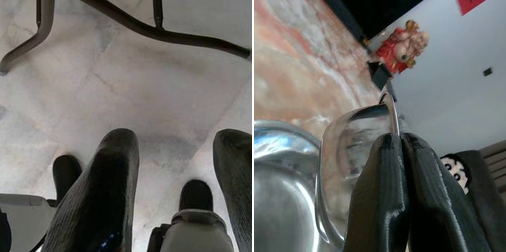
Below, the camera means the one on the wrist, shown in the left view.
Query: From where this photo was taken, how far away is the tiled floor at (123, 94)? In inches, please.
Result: Maybe 26.8in.
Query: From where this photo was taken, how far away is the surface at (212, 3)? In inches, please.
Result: Maybe 26.0in.
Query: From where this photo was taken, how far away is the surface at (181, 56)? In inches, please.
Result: Maybe 26.0in.
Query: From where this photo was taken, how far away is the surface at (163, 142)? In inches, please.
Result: Maybe 25.7in.
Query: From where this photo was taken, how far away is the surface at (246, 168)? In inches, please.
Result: Maybe 2.8in.
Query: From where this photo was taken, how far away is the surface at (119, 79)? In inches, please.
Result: Maybe 26.9in.
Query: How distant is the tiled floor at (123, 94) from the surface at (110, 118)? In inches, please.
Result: Around 2.6in, point to point.
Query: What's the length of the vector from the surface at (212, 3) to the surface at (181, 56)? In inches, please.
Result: Estimated: 5.9in.
